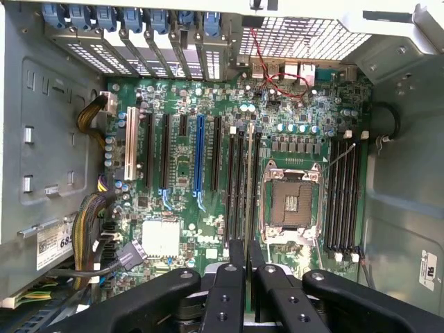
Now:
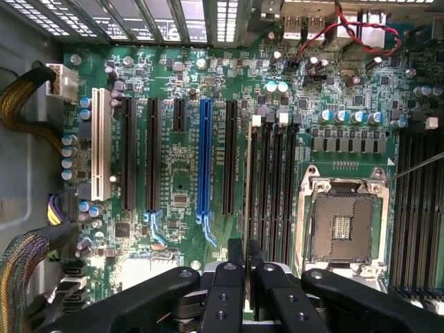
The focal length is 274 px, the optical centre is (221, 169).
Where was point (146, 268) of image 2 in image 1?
[158, 226]
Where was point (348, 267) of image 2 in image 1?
[295, 230]
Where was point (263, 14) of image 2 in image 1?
[238, 63]
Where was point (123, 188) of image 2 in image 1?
[145, 172]
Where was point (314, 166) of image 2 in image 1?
[273, 161]
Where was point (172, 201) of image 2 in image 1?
[177, 182]
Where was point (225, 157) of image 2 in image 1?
[213, 154]
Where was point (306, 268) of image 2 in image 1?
[266, 230]
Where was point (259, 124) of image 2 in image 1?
[234, 132]
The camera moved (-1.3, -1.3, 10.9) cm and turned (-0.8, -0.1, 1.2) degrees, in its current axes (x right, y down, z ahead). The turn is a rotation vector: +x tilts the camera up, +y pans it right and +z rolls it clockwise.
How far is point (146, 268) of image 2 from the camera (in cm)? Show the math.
In image 1: (158, 226)
Lens distortion: small
With the camera's turn undone = (158, 226) rotated by (0.8, 0.1, -1.2) degrees = (160, 223)
Shift in y = 223 - 268 = -45 px
Pixels from centre = 223 - 169 = 54 px
Depth = (focal length * move down - pixels from centre * move ahead) / shift = (274 * (-1.3) - 54 * 10.9) / (-45) = (-356.2 - 588.6) / (-45) = -944.8 / (-45) = 21.0 cm
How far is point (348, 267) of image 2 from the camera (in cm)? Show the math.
In image 1: (295, 230)
Lens distortion: small
With the camera's turn undone = (295, 230) rotated by (0.8, 0.1, -1.2) degrees = (297, 224)
Shift in x = 297 - 348 = -51 px
Pixels from centre = 297 - 221 = 76 px
Depth = (focal length * move right - pixels from centre * move ahead) / shift = (274 * (-1.3) - 76 * 10.9) / (-51) = (-356.2 - 828.4) / (-51) = -1184.6 / (-51) = 23.2 cm
